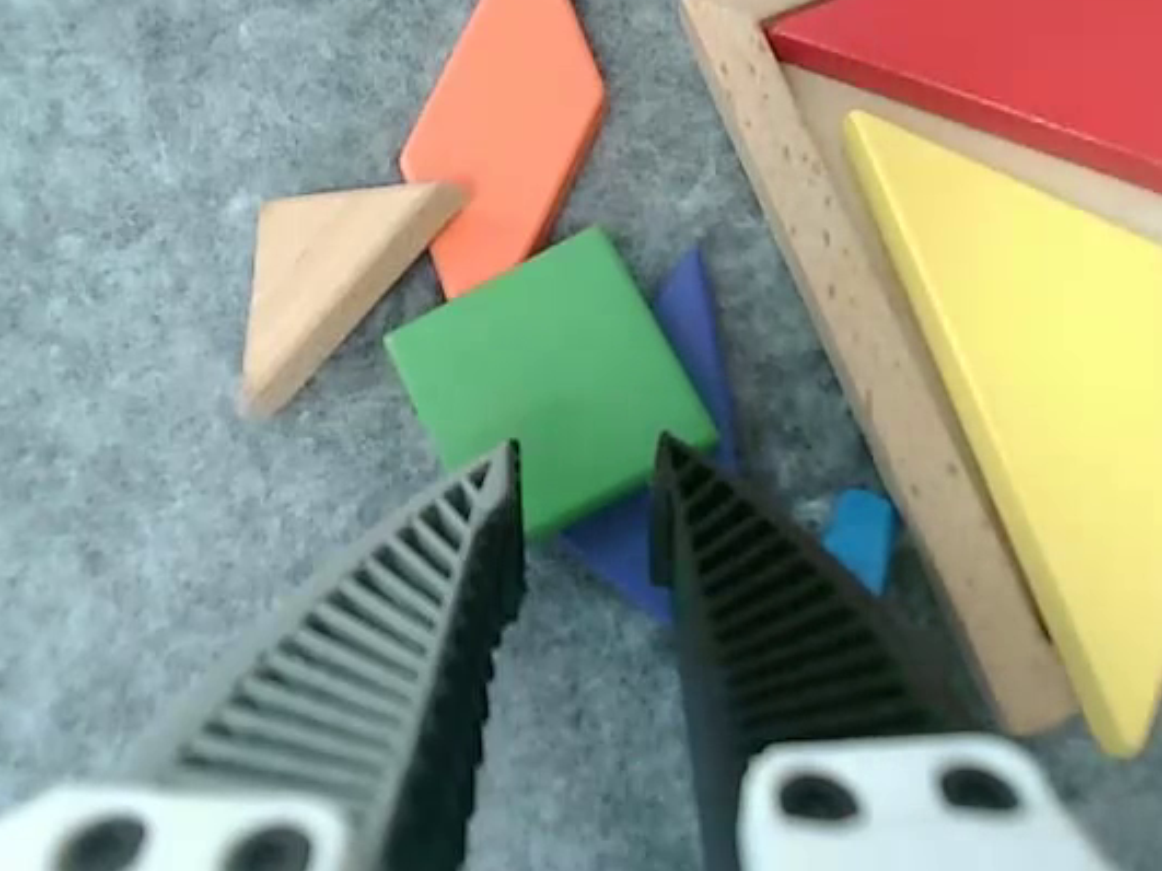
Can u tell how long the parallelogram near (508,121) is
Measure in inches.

2.0 inches

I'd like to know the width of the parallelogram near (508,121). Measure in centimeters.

2.7 centimeters

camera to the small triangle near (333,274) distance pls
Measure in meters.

0.153 meters

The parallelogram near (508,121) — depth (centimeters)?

15.7 centimeters

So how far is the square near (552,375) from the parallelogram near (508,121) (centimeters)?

4.5 centimeters

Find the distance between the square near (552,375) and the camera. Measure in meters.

0.137 meters

